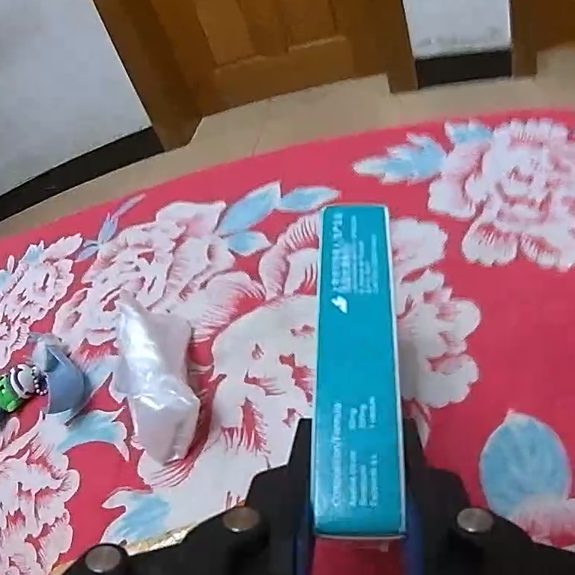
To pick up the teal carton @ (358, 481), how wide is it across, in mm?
~18 millimetres.
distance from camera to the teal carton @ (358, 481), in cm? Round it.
~9 centimetres.
